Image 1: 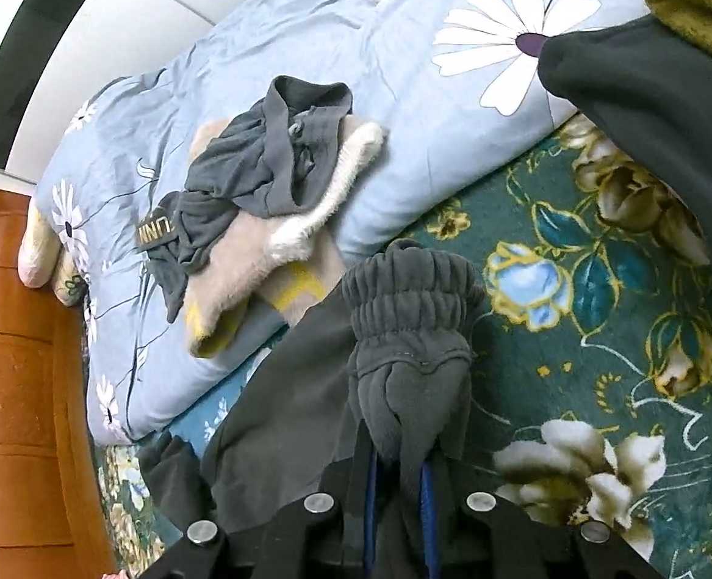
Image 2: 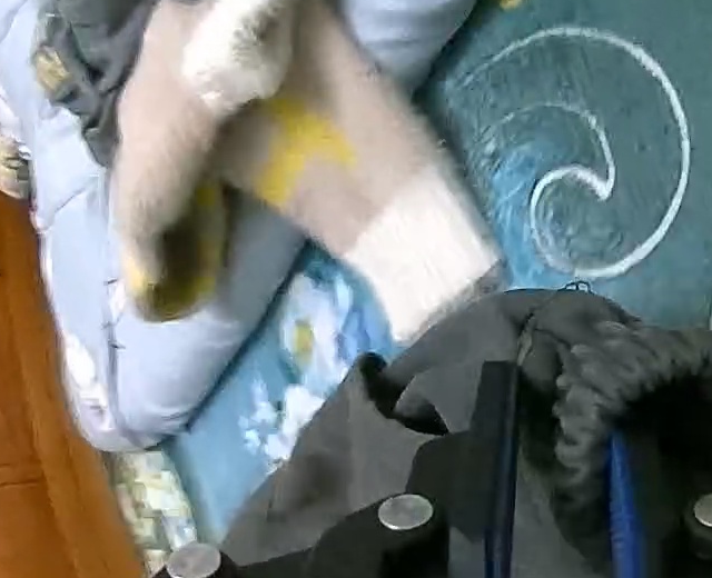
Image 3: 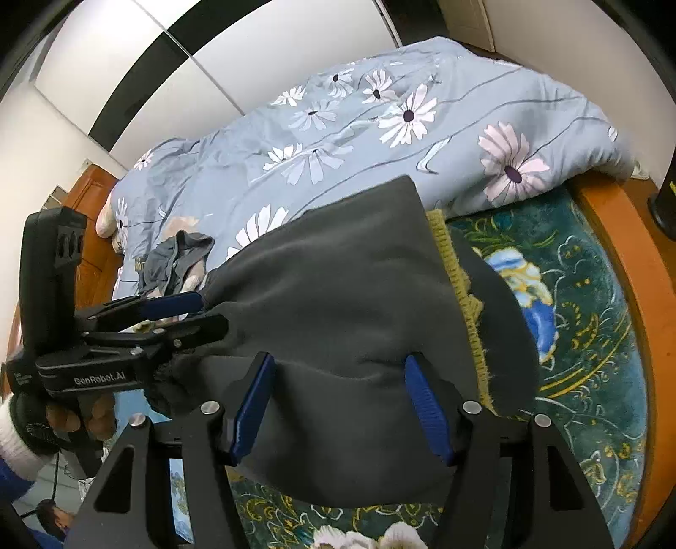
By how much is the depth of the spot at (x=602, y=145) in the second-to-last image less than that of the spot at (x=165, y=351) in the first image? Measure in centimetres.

34.2 cm

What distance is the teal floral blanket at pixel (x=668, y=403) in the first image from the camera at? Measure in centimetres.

approximately 19.2 cm

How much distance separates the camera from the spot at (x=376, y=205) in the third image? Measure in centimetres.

approximately 13.9 cm

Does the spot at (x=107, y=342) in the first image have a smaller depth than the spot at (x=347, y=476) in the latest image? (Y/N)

N

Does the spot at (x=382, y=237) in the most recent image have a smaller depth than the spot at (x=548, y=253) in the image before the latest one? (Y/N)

Y

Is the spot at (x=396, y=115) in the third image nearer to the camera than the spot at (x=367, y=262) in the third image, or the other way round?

the spot at (x=367, y=262) in the third image

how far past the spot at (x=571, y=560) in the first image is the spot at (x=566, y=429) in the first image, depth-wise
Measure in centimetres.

approximately 18.5 cm

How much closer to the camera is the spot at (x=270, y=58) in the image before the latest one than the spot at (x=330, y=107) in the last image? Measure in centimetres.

41.1 cm

